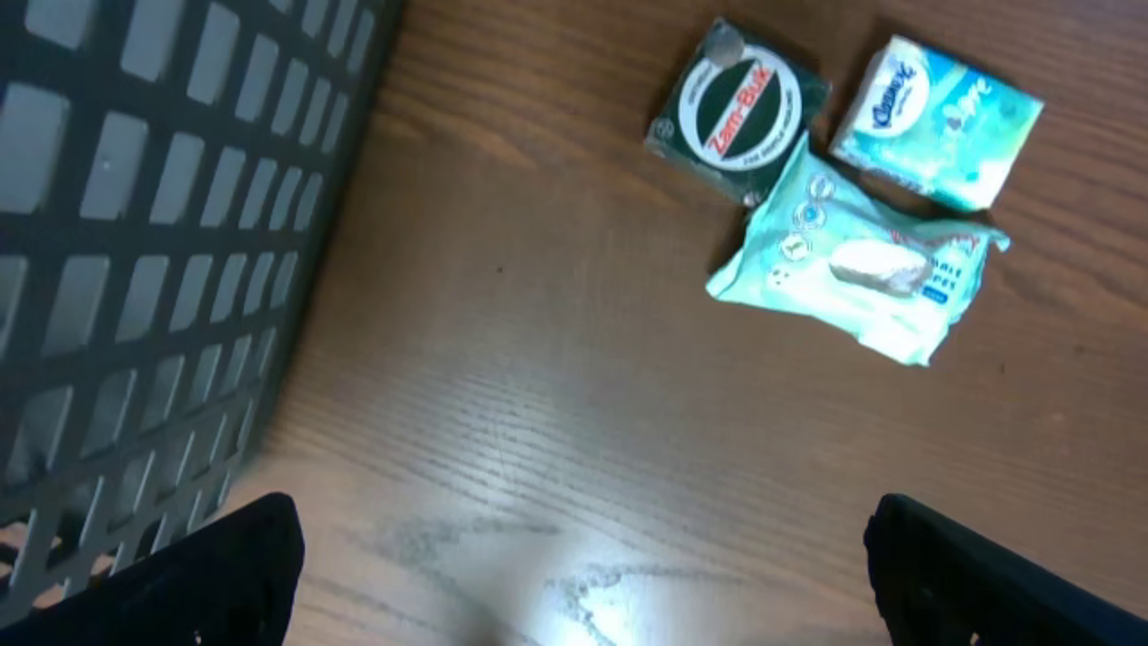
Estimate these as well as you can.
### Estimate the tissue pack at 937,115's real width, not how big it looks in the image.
About 75 mm

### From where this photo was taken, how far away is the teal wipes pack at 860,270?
About 272 mm

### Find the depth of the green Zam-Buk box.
About 266 mm

